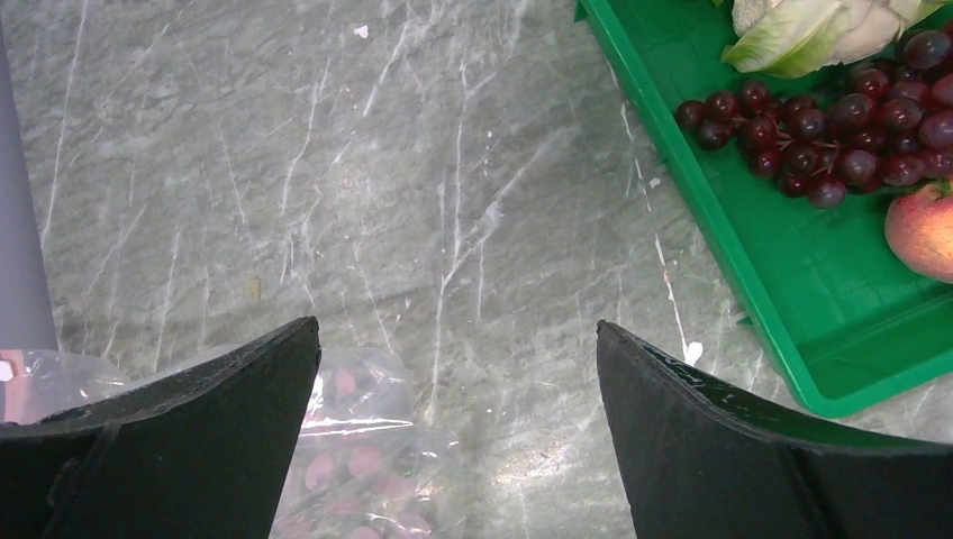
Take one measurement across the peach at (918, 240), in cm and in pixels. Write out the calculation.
Physical span ≈ 5.1 cm
Edges: (918, 190), (918, 273)
Span in the image = 273 - 190 = 83 px
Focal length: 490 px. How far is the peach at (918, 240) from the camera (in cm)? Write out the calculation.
Depth = focal length · physical span / span in the image = 490 · 5.1 / 83 = 30.1 cm
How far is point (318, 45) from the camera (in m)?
0.39
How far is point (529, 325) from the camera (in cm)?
36.3
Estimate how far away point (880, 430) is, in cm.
33.1
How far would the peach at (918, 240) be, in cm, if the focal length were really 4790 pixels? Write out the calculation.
Depth = focal length · physical span / span in the image = 4790 · 5.1 / 83 = 294.3 cm
